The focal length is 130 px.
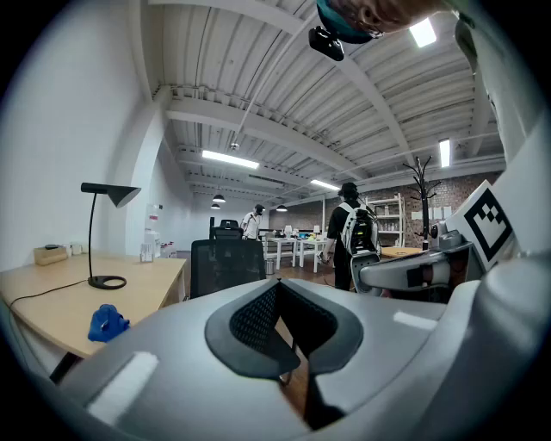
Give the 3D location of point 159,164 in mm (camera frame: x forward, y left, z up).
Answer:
(1994, 2358, 1091)

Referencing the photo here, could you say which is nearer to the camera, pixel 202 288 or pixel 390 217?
pixel 202 288

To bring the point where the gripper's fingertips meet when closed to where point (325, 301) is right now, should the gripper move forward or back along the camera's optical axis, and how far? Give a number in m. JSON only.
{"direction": "back", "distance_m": 0.041}

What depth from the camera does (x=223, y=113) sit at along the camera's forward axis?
62.91 inches

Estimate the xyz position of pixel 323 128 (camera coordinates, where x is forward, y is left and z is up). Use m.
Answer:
(2.208, -0.929, 1.775)

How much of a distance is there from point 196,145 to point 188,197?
2.577 meters

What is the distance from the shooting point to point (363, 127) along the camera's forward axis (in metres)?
1.924

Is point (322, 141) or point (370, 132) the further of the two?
point (322, 141)

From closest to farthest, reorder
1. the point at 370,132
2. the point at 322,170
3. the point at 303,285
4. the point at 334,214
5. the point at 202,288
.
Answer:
the point at 303,285, the point at 202,288, the point at 334,214, the point at 370,132, the point at 322,170

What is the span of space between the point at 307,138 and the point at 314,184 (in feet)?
8.642

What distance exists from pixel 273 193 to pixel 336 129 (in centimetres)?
348.4

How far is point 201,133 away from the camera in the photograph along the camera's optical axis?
2.327m

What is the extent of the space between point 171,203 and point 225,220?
226.3cm

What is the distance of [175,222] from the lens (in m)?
3.384

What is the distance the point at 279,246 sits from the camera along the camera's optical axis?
3266mm

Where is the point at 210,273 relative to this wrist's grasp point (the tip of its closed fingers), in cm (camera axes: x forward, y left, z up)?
(60.1, 41.1, -28.7)

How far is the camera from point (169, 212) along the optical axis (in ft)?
9.521

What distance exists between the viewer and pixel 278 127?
2.104m

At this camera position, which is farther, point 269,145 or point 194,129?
point 269,145

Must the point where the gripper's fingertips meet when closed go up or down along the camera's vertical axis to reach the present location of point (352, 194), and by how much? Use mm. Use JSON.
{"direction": "up", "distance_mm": 329}

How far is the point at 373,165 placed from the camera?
329.4cm

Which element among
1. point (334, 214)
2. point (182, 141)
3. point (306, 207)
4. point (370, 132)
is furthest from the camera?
point (306, 207)

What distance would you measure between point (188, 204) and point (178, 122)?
10.924 feet

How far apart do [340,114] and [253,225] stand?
9.104 feet

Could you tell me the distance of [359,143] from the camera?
2451 millimetres

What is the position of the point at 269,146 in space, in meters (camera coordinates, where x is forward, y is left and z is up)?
(2.967, 0.161, 1.753)

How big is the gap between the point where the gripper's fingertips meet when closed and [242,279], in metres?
0.787
